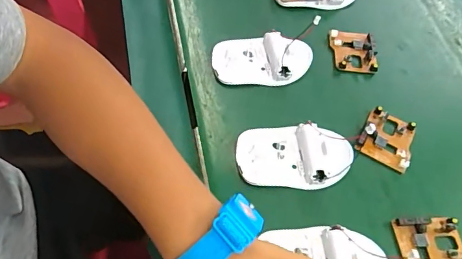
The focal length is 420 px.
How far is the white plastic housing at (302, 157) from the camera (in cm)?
37.1
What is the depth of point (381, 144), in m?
0.378
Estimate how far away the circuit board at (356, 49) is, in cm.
43.6
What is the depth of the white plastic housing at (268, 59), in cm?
42.3
